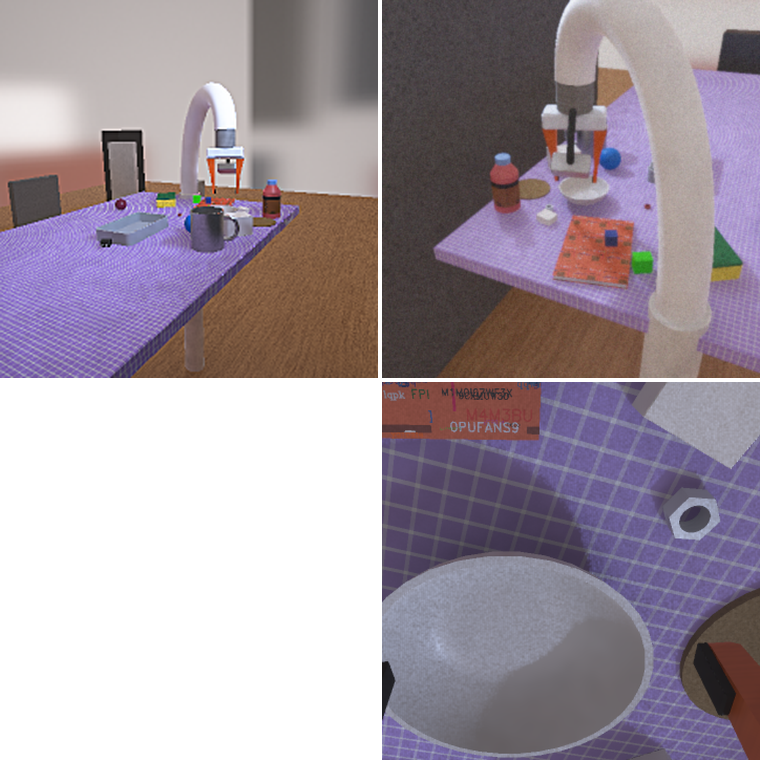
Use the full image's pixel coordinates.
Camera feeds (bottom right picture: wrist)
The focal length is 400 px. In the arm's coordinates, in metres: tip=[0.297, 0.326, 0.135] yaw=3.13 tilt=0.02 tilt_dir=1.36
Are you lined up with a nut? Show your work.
Nut: at (698, 522)
Where the gripper would land: (535, 562)
Error right in the picture ~ 0.060 m
Error up in the picture ~ -0.005 m (measured in the arm's xy plane; from this camera angle, the point appears above the landing spot)
Picture right, in the arm's axes = (cos(yaw), sin(yaw)) = (cos(3.13), sin(3.13)) = (-1.000, 0.012)
Picture up, in the arm's axes = (-sin(yaw), cos(yaw)) = (-0.012, -1.000)
Move = error right * picture right + error up * picture up = 0.060 * (-1.000, 0.012) + (-0.005) * (-0.012, -1.000) = (-0.060, 0.006) m
New position = tip + move = (0.297, 0.326) + (-0.060, 0.006) = (0.237, 0.332) m
Length of the move = sqrt((-0.060)**2 + 0.006**2) = 0.060 m
Lined up (within 0.02 m)? 0.060 >= 0.02, so no
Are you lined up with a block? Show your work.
Block: at (715, 412)
Where the gripper would land: (535, 562)
Error right in the picture ~ 0.054 m
Error up in the picture ~ 0.036 m
Picture right, in the arm's axes = (cos(yaw), sin(yaw)) = (cos(3.13), sin(3.13)) = (-1.000, 0.012)
Picture up, in the arm's axes = (-sin(yaw), cos(yaw)) = (-0.012, -1.000)
Move = error right * picture right + error up * picture up = 0.054 * (-1.000, 0.012) + 0.036 * (-0.012, -1.000) = (-0.054, -0.035) m
New position = tip + move = (0.297, 0.326) + (-0.054, -0.035) = (0.243, 0.291) m
Length of the move = sqrt((-0.054)**2 + (-0.035)**2) = 0.064 m
Lined up (within 0.02 m)? 0.064 >= 0.02, so no
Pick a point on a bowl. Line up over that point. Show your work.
Bowl: at (509, 654)
Where the gripper would land: (535, 562)
Error right in the picture ~ -0.015 m
Error up in the picture ~ -0.069 m
Picture right, in the arm's axes = (cos(yaw), sin(yaw)) = (cos(3.13), sin(3.13)) = (-1.000, 0.012)
Picture up, in the arm's axes = (-sin(yaw), cos(yaw)) = (-0.012, -1.000)
Move = error right * picture right + error up * picture up = -0.015 * (-1.000, 0.012) + (-0.069) * (-0.012, -1.000) = (0.016, 0.069) m
New position = tip + move = (0.297, 0.326) + (0.016, 0.069) = (0.313, 0.395) m
Length of the move = sqrt(0.016**2 + 0.069**2) = 0.071 m
Lined up before the move (within 0.02 m)? 0.071 >= 0.02, so no
